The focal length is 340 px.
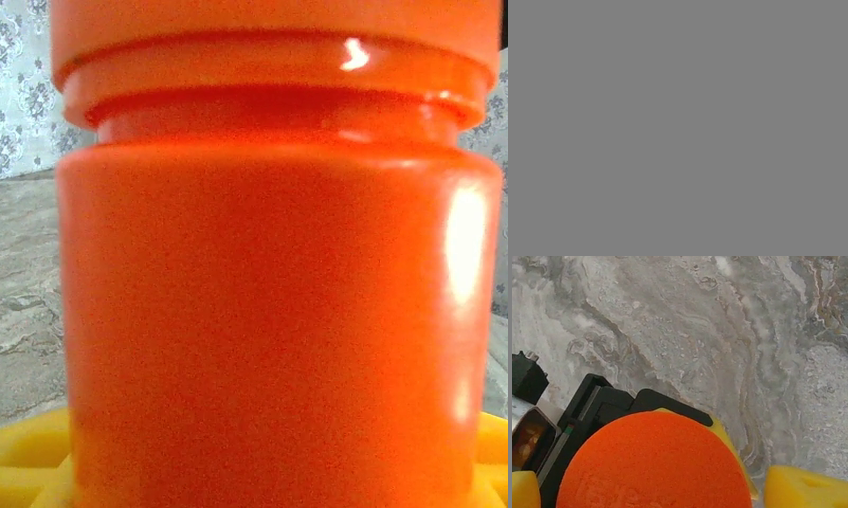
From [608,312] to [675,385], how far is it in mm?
146

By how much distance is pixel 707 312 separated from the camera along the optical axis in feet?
1.221

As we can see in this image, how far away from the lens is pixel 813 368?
12.27 inches

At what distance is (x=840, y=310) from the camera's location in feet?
1.038

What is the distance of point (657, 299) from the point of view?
406mm

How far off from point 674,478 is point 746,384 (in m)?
0.253

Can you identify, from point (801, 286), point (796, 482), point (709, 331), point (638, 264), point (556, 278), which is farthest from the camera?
point (556, 278)

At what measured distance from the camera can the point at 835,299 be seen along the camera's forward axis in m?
0.320

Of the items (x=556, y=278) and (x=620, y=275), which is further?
(x=556, y=278)

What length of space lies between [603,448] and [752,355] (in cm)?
26.8

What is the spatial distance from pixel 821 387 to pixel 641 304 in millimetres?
222

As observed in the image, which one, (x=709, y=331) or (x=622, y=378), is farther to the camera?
(x=622, y=378)

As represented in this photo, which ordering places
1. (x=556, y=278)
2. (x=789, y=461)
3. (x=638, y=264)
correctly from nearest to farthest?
(x=789, y=461)
(x=638, y=264)
(x=556, y=278)

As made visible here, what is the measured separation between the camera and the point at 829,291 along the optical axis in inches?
12.78

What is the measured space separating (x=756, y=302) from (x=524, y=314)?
13.87 inches

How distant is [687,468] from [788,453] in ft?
0.764

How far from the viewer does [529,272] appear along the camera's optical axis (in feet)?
1.746

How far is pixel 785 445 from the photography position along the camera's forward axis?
30.4cm

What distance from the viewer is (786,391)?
1.037ft

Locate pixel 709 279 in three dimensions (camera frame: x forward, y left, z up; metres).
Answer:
(0.383, -0.032, 0.116)

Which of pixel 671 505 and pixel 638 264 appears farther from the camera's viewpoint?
pixel 638 264

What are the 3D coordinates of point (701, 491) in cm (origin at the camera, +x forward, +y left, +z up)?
(8.8, -0.5, -2.7)

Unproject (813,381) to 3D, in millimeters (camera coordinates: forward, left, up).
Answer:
(309, -115, 1)
